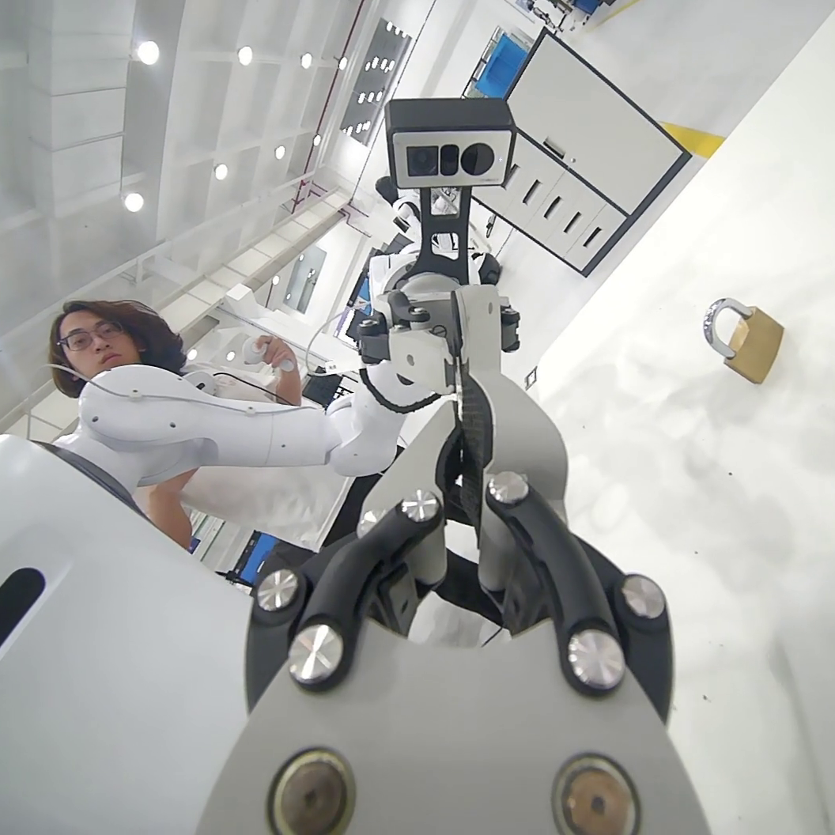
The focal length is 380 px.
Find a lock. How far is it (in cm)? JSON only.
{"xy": [747, 341], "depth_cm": 25.2}
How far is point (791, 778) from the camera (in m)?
0.15
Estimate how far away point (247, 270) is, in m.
5.09
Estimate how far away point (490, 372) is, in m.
0.13
